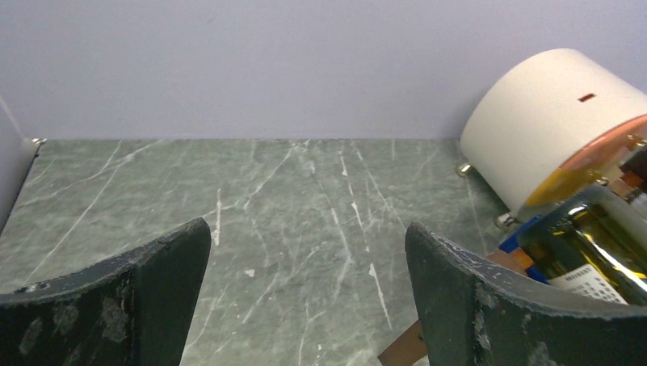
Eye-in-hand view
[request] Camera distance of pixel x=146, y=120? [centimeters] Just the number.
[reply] 58.7
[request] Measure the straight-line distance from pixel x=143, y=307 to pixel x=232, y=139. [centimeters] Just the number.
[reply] 57.3
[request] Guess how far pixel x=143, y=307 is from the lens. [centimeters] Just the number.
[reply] 9.2
